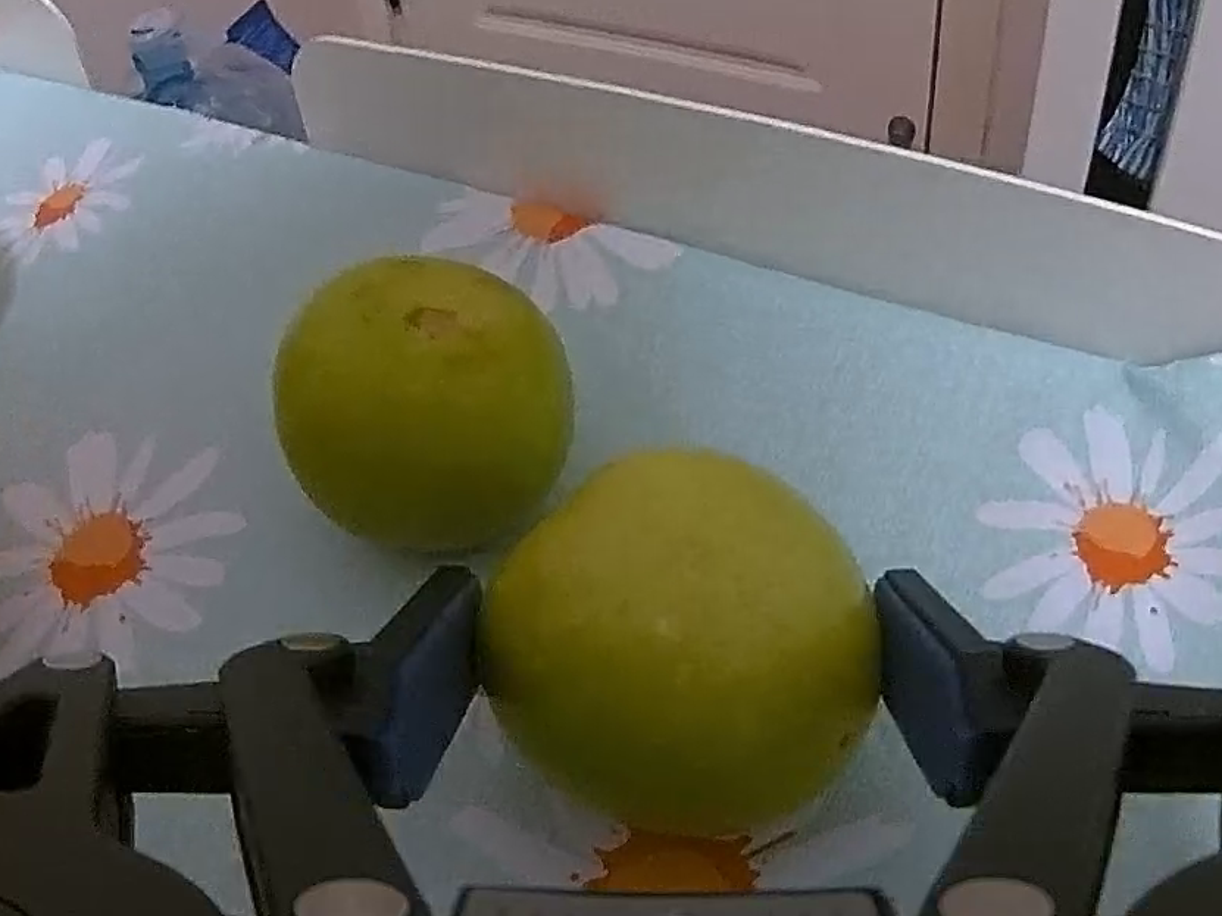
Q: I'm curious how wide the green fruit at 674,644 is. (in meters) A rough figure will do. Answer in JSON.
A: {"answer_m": 0.05}
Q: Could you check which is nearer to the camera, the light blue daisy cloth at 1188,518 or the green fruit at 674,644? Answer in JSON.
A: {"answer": "green fruit"}
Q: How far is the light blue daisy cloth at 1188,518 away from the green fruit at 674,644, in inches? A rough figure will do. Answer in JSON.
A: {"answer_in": 5}
